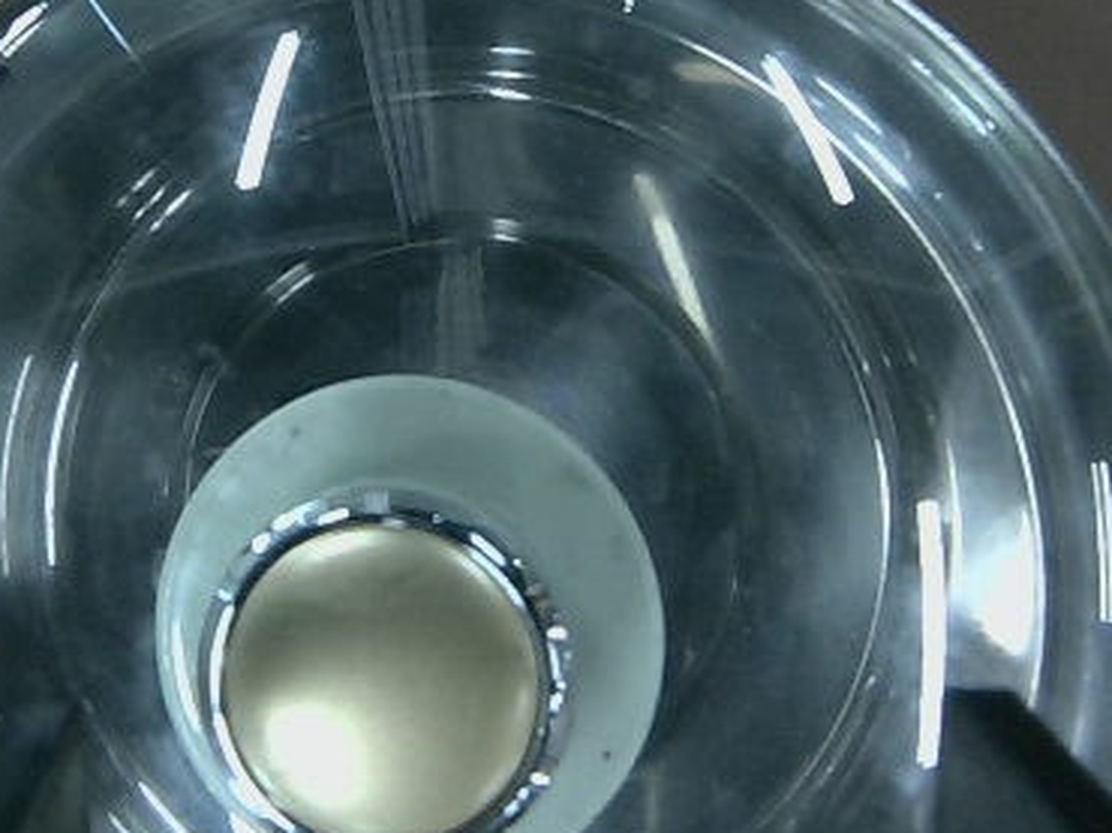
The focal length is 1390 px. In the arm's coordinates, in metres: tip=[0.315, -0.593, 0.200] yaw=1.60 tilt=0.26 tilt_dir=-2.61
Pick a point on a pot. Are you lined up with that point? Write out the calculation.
Pot: at (440, 575)
Where the gripper would land: (502, 735)
Offset right in the picture ≈ -0.006 m
Offset up in the picture ≈ 0.018 m
Picture right, in the arm's axes = (cos(yaw), sin(yaw)) = (cos(1.60), sin(1.60)) = (-0.029, 1.000)
Picture up, in the arm's axes = (-sin(yaw), cos(yaw)) = (-1.000, -0.029)
Move = offset right * picture right + offset up * picture up = -0.006 * (-0.029, 1.000) + 0.018 * (-1.000, -0.029) = (-0.018, -0.007) m
New position = tip + move = (0.315, -0.593) + (-0.018, -0.007) = (0.297, -0.600) m
Length of the move = sqrt((-0.018)^2 + (-0.007)^2) = 0.019 m
Lined up (within 0.02 m)? 0.019 < 0.02, so yes
